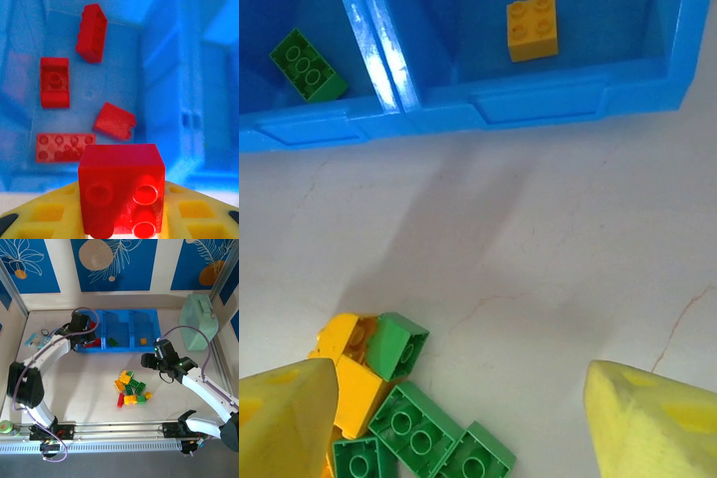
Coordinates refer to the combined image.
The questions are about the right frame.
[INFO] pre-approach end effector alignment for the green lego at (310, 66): 117 millimeters to the left; 57 millimeters up
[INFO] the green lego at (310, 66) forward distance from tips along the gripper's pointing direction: 258 millimeters
